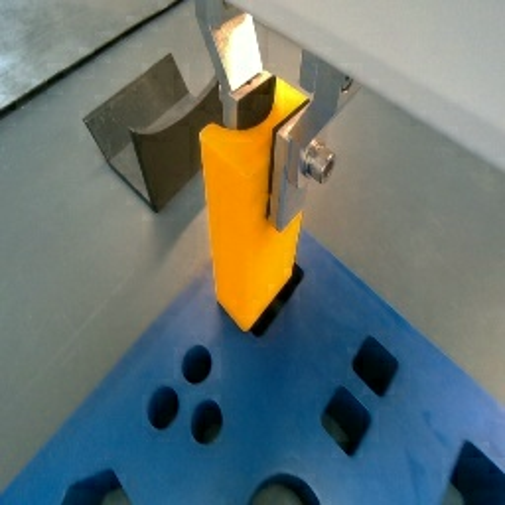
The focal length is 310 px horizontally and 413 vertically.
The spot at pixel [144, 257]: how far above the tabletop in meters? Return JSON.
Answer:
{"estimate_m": 0.00}
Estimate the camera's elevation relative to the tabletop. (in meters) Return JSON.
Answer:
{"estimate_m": 0.23}
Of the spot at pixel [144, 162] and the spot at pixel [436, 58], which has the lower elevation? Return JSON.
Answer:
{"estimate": "spot at pixel [144, 162]"}
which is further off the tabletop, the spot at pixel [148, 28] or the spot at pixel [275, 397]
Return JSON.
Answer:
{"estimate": "spot at pixel [275, 397]"}
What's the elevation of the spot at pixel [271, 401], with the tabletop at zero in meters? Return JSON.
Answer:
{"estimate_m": 0.05}
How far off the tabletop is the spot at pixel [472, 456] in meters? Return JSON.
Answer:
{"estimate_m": 0.04}
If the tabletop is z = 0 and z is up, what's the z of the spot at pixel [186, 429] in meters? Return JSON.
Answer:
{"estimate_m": 0.05}
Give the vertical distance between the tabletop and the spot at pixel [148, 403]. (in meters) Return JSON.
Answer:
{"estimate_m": 0.05}
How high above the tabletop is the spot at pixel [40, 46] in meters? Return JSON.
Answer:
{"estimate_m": 0.03}
